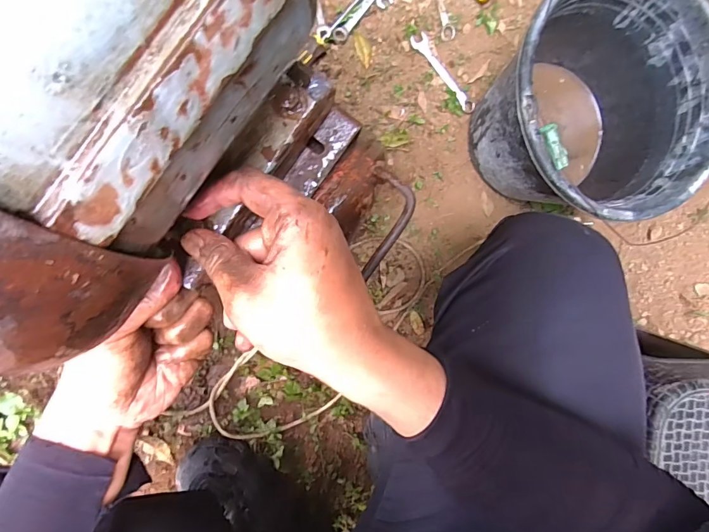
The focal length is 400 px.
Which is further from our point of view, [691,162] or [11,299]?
[691,162]

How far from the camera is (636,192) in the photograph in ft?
1.667

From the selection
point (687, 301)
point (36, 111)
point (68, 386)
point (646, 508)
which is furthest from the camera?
point (687, 301)

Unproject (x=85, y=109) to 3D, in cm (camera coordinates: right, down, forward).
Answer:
(-8.3, -4.8, 12.4)

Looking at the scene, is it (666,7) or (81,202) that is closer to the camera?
(81,202)

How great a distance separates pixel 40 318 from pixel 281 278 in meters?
0.102

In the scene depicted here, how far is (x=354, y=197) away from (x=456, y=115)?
1.217 feet

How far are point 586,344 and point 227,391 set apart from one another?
19.55 inches

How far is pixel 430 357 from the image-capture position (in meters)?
0.250

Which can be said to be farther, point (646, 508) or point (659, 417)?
point (659, 417)

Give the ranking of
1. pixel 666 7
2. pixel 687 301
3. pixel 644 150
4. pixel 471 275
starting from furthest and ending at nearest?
pixel 687 301 → pixel 644 150 → pixel 666 7 → pixel 471 275

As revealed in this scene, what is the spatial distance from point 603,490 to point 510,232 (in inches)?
8.17

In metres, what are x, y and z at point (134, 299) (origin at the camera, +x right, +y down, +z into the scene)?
(-0.101, 0.015, 0.184)

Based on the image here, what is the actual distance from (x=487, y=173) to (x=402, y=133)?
144mm

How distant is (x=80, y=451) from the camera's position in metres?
0.264

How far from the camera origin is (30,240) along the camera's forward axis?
12.2 cm

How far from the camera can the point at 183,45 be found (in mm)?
129

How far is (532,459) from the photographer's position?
0.250m

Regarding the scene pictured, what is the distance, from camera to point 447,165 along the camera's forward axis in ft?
2.108

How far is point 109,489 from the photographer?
0.275 metres

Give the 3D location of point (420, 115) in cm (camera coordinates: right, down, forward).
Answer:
(10.2, -23.2, 62.1)

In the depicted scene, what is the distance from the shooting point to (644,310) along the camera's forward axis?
0.706 meters

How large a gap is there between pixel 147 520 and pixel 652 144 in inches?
28.25
